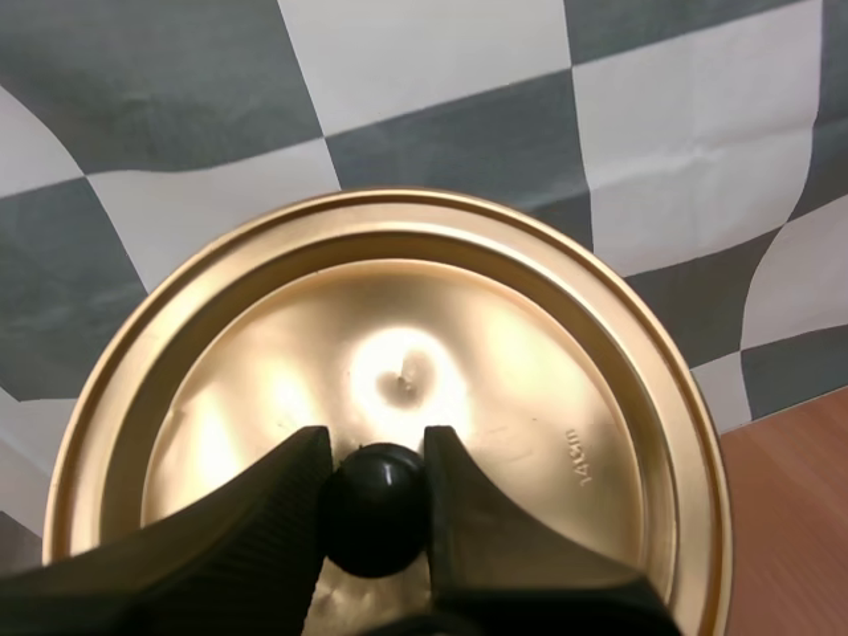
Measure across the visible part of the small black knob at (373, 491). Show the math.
Real size ≈ 2.8 cm
Edges: (373, 444), (373, 577)
Size in the image = 577 - 444 = 133 px
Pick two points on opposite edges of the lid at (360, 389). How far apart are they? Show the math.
Real size ≈ 15.8 cm
Edges: (100, 360), (713, 429)
Size in the image = √((713 - 100)² + (429 - 360)²) = 617 px
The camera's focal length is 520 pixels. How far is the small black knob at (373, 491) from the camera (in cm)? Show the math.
Depth = focal length · real size / size in the image = 520 · 2.8 / 133 = 10.9 cm
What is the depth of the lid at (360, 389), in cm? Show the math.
Depth = focal length · real size / size in the image = 520 · 15.8 / 617 = 13.3 cm
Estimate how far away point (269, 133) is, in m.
0.304
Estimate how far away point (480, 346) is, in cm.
14.5
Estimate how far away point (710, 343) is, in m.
0.487
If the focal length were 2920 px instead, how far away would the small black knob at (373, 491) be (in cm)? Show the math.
Depth = focal length · real size / size in the image = 2920 · 2.8 / 133 = 61.5 cm
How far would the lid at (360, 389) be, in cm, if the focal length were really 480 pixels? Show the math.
Depth = focal length · real size / size in the image = 480 · 15.8 / 617 = 12.3 cm
